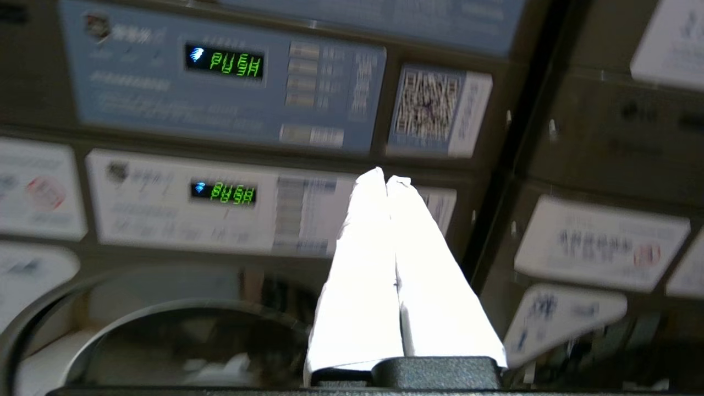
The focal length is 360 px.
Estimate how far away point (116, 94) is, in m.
0.326
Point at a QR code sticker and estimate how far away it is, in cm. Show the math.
Position in the image: (429, 95)
Edge pixels: (421, 137), (432, 73)
Size in the image = sqrt((432 - 421)**2 + (137 - 73)**2) = 65 px
Real size ~ 6.6 cm
Distance = focal length * real size / size in the image = 360 * 6.6 / 65 = 36.6 cm
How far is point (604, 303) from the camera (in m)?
0.506
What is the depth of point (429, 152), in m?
0.398
